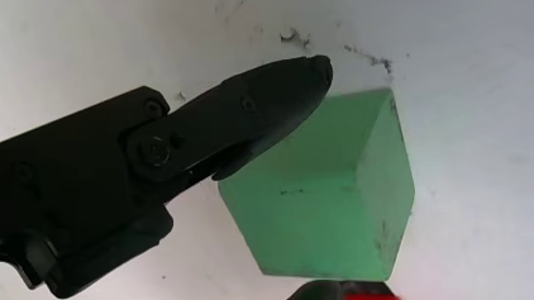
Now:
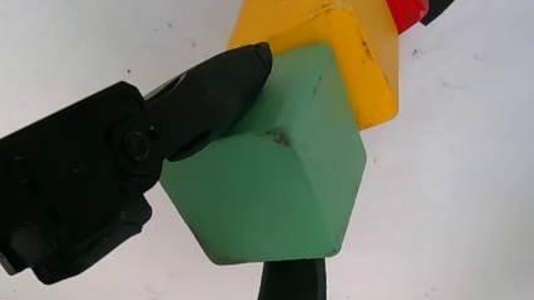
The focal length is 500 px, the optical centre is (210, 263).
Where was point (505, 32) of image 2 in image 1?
out of view
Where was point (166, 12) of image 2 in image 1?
[221, 262]
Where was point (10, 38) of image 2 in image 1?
hidden
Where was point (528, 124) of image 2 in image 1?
out of view
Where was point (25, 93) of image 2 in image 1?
hidden
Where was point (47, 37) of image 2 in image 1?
hidden
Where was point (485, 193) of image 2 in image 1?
out of view
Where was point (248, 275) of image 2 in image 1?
out of view
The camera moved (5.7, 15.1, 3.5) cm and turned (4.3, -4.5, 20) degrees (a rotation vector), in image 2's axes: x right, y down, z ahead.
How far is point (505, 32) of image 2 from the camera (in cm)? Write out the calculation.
Match in image 1: out of view, so can't triangulate
Depth by eye ≈ 23.4 cm
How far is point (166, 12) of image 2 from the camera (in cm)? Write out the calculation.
Match in image 1: (221, 262)
Lens distortion: small
Corrected for the turn = (221, 262) rotated by (-4.3, 4.5, -20) degrees = (265, 288)
Parallax in y = 288 − 12 = 276 px
Pixels from centre = 288 − 263 = 25 px
Depth = (focal length × move down − pixels from centre × move ahead) / parallax = (500 × 15.1 − 25 × 3.5) / 276 = (7550 − 87.5) / 276 = 7462.5 / 276 = 27.0 cm
